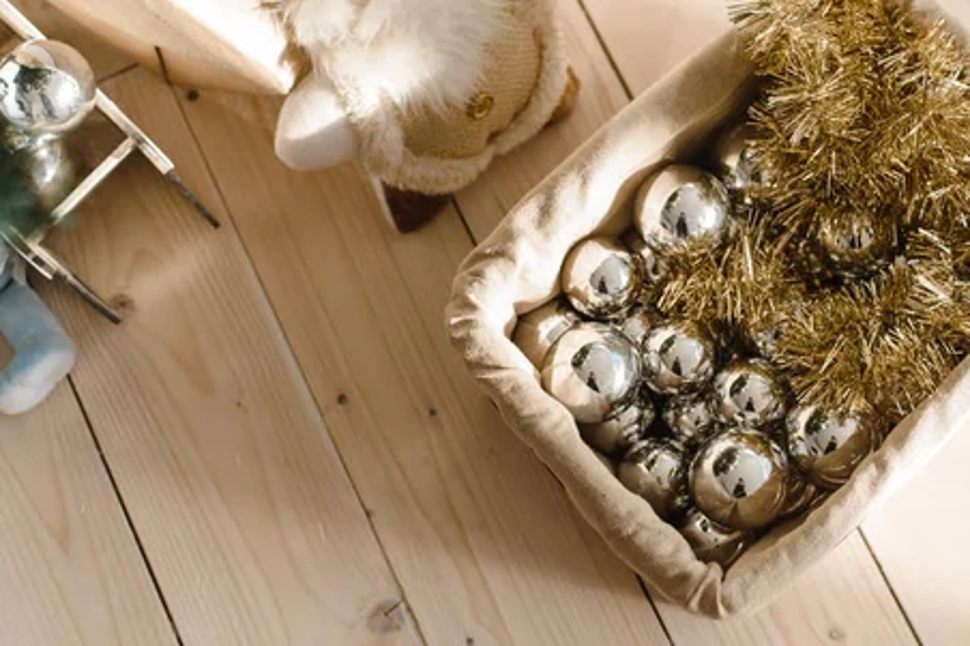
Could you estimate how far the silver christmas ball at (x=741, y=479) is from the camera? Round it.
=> 42 in
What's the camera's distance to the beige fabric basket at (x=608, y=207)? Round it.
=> 43 in
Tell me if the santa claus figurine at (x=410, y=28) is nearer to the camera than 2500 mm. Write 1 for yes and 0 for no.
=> 1
